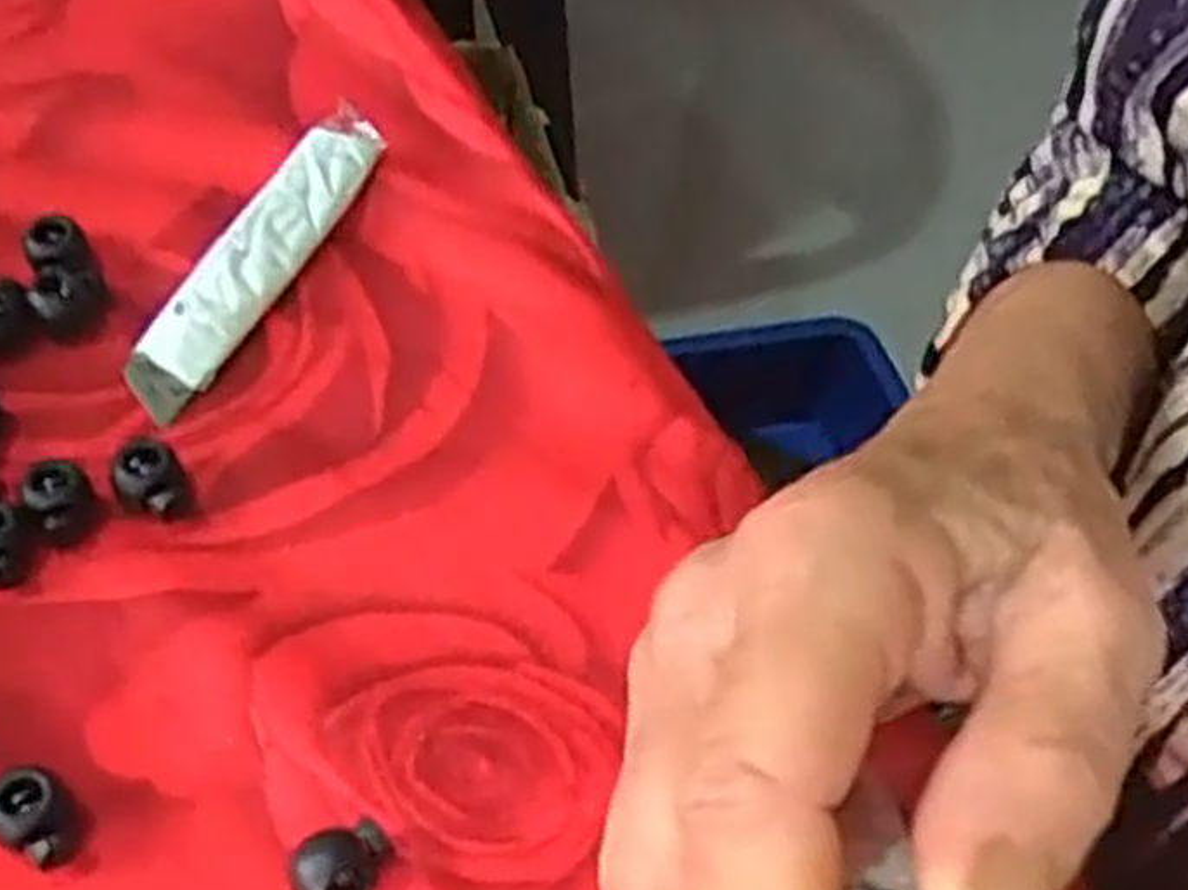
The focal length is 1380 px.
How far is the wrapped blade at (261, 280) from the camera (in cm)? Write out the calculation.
Edges: (367, 120), (140, 403)
Physical size ≈ 9.0 cm
Size in the image = √((367 − 140)² + (403 − 120)²) = 363 px
Distance = focal length × physical size / size in the image = 1380 × 9.0 / 363 = 34.2 cm
